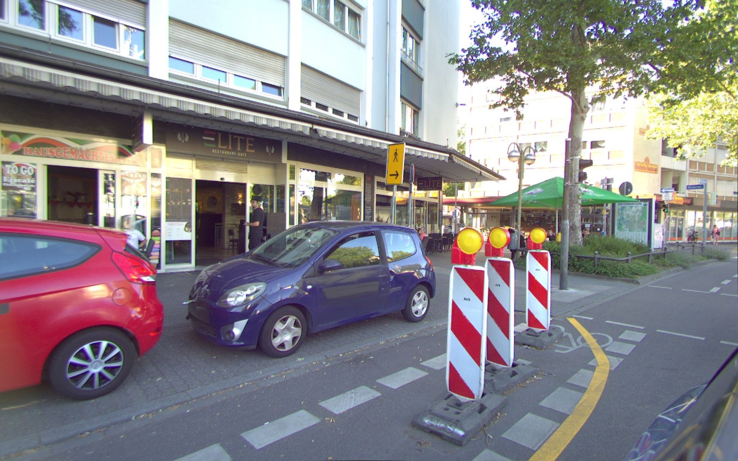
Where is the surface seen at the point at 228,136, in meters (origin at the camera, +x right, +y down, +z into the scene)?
(-3.44, -2.18, 9.65)

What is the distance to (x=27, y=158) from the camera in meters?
7.19

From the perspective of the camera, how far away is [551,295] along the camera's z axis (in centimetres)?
789

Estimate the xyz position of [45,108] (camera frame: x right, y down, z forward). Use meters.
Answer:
(-6.12, -2.17, 7.32)

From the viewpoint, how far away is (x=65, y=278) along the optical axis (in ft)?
10.0

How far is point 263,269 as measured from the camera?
4380mm

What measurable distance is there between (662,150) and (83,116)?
124 ft

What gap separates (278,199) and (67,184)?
269 inches

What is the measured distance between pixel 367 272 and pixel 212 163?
6896 millimetres

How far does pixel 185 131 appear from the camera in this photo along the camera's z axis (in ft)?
29.5

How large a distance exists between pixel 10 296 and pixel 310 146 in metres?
9.18

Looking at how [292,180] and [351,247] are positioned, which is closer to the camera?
[351,247]

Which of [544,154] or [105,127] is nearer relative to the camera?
[105,127]

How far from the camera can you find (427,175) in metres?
17.3

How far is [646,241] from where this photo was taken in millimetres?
13506

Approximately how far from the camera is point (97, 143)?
7890mm

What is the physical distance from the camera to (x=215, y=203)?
1811 centimetres

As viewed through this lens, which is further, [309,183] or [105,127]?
[309,183]

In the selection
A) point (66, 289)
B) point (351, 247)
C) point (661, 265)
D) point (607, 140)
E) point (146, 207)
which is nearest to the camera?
point (66, 289)

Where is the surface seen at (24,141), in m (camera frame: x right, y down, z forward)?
(-6.35, -1.52, 7.12)

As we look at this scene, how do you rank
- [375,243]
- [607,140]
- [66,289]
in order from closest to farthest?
1. [66,289]
2. [375,243]
3. [607,140]

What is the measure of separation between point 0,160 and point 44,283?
5.92 metres

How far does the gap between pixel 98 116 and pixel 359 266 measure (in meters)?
6.70
